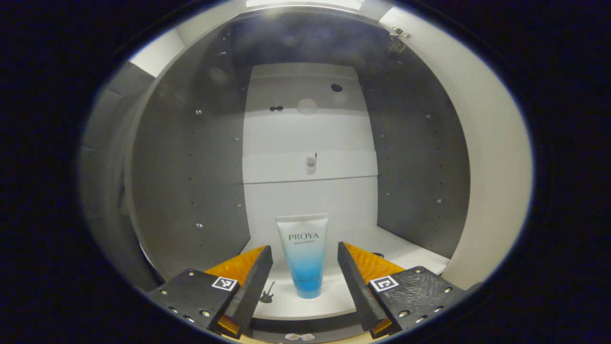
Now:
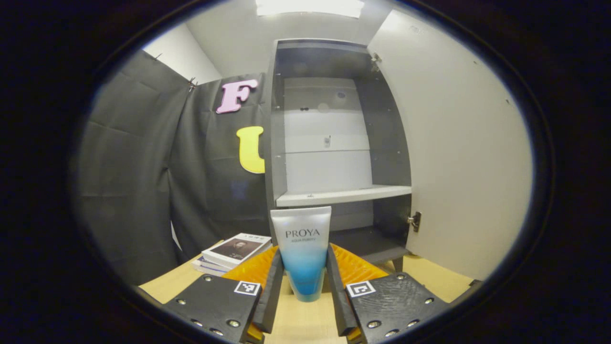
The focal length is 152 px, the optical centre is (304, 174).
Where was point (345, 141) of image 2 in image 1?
[341, 162]
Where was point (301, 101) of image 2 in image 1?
[273, 97]
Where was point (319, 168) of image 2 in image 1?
[296, 208]
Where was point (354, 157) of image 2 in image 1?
[354, 188]
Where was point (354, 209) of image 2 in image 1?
hidden
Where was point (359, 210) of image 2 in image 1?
hidden
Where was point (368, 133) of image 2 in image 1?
[377, 148]
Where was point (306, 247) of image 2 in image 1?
moved
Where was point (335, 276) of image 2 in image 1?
on the gripper
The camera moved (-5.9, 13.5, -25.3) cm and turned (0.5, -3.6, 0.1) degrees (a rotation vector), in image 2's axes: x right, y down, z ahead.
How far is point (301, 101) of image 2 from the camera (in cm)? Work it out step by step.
Same point in image 1: (273, 97)
Lens distortion: too large to triangulate
Estimated depth ≈ 67.5 cm
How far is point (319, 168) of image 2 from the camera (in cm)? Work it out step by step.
Same point in image 1: (296, 208)
Lens distortion: too large to triangulate
Estimated depth ≈ 64.7 cm
